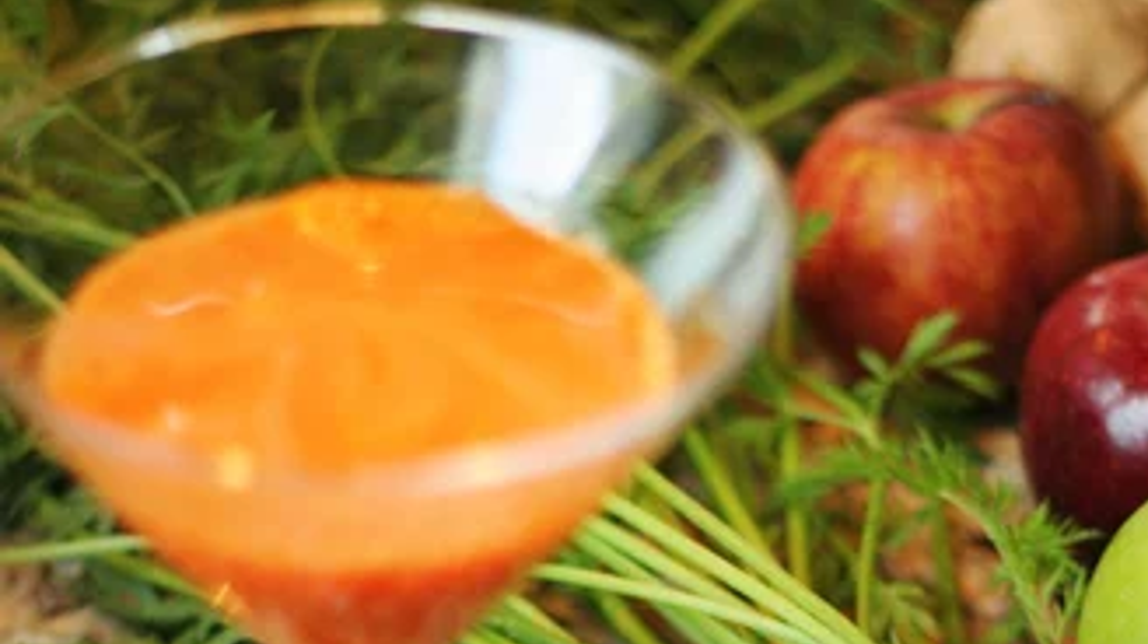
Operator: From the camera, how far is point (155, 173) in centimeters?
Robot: 62.5
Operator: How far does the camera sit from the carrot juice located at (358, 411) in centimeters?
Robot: 53.3
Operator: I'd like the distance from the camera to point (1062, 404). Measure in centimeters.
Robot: 74.3
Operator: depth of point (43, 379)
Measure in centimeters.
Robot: 53.8
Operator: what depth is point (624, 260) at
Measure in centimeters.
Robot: 57.8
